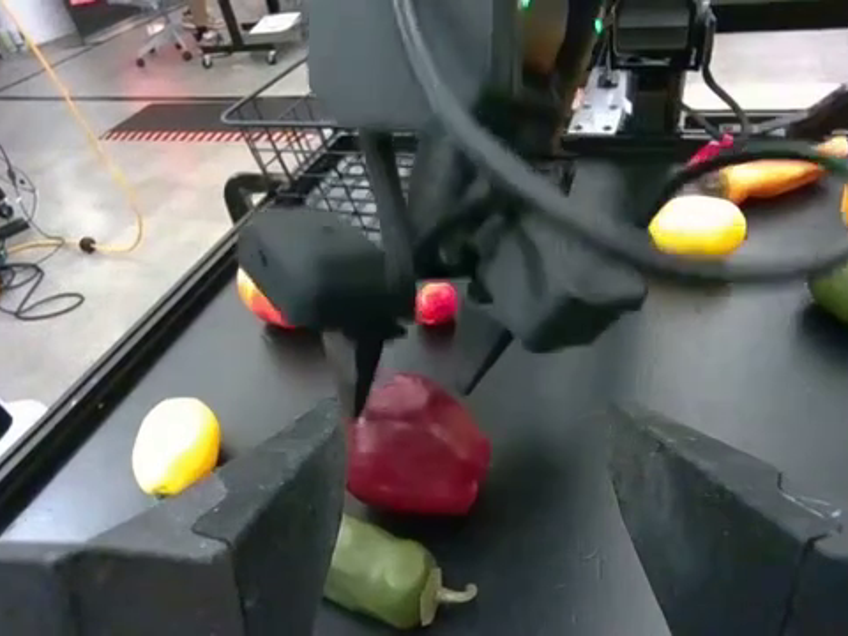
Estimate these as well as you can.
Always grabbing the rightmost remaining item in view, which of the red pepper located at (419, 449) or the lemon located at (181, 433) gets picked second?

the lemon

If the image were rotated 180 degrees, which side of the lemon would the red pepper located at (419, 449) be on, left or right?

left

